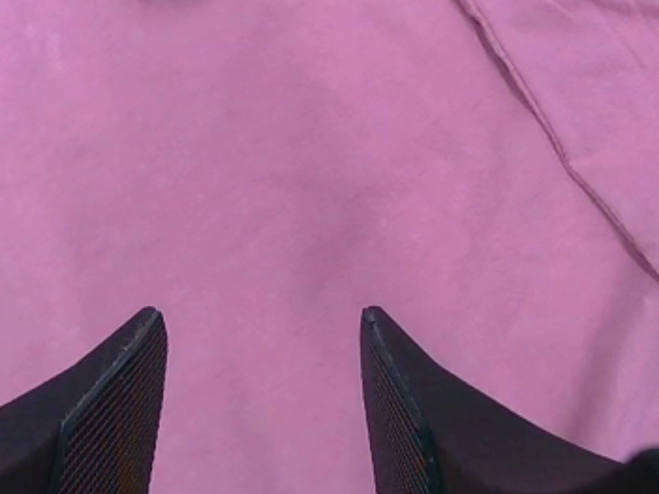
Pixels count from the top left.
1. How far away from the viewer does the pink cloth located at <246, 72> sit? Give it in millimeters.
It's roughly 249 mm from the lens.
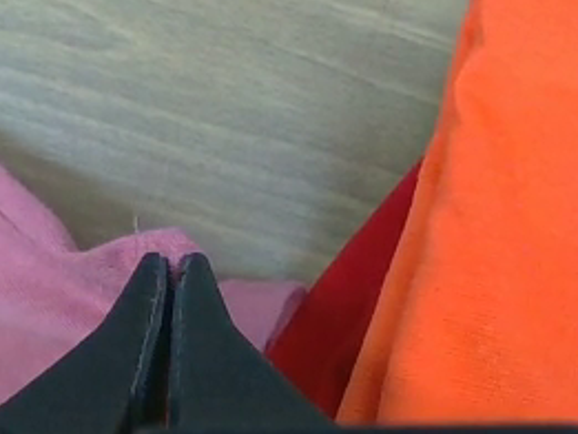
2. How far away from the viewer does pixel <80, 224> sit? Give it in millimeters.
It's roughly 261 mm from the lens.
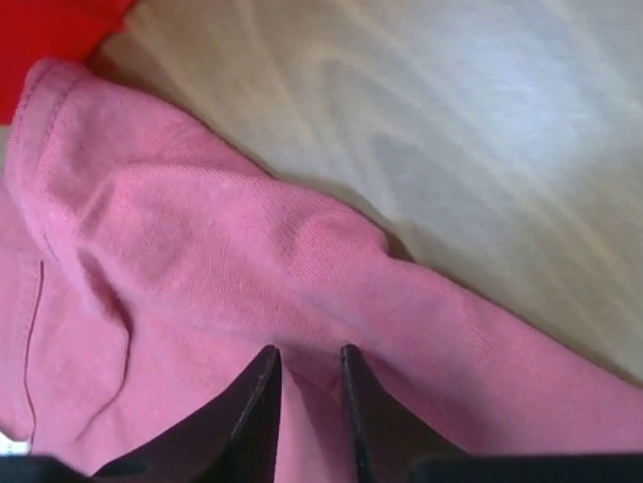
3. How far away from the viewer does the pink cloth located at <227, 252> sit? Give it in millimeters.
It's roughly 155 mm from the lens.
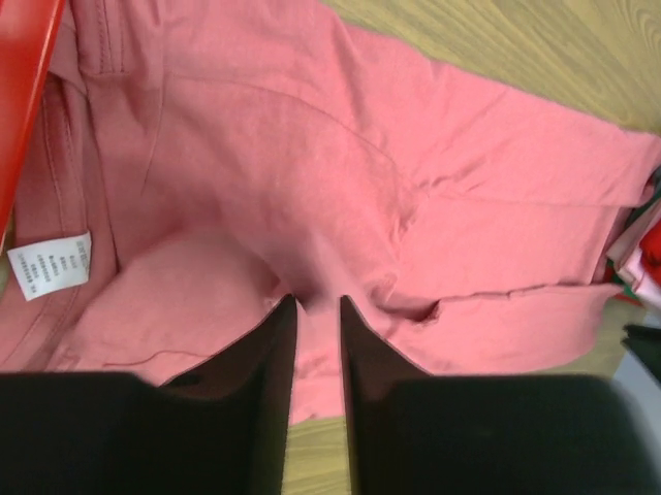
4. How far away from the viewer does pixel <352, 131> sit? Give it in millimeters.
It's roughly 253 mm from the lens.
